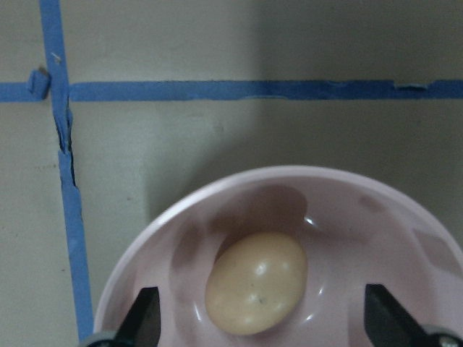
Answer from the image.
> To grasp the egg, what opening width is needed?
That'd be about 2.3 inches.
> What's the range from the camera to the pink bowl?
About 6.9 inches from the camera.
